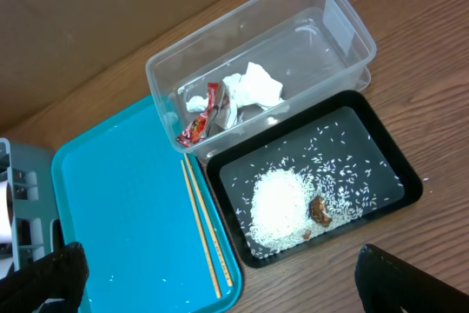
TCP to the chopstick seen at 190,192 along tool axis ... 35.6 cm.
the chopstick seen at 190,192 left or right of hand ... Left.
